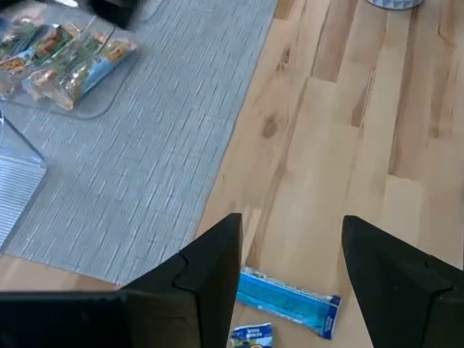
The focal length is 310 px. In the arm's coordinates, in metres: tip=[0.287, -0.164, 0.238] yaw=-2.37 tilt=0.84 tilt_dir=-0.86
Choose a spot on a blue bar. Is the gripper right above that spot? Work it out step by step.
Blue bar: pixel (286, 302)
Spot straight below the gripper: (264, 304)
Error right in the picture ≈ 0.021 m
Error up in the picture ≈ 0.002 m
Picture right, in the arm's axes = (cos(yaw), sin(yaw)) = (cos(-2.37), sin(-2.37)) = (-0.717, -0.697)
Picture up, in the arm's axes = (-sin(yaw), cos(yaw)) = (0.697, -0.717)
Move = error right × picture right + error up × picture up = 0.021 × (-0.717, -0.697) + 0.002 × (0.697, -0.717) = (-0.014, -0.016) m
Target = tip + move = (0.287, -0.164) + (-0.014, -0.016) = (0.273, -0.180) m
Length of the move = √((-0.014)² + (-0.016)²) = 0.021 m
Lined up (within 0.02 m)? 0.021 ≥ 0.02, so no
